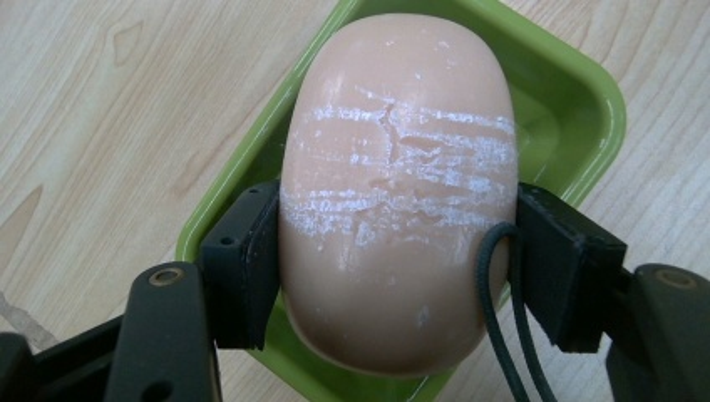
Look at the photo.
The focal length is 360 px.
shallower of the surface at [315, 114] and the surface at [27, 109]: The surface at [315, 114].
shallower of the surface at [536, 220] and the surface at [660, 235]: The surface at [536, 220].
shallower of the surface at [148, 19] and the surface at [426, 206]: The surface at [426, 206].
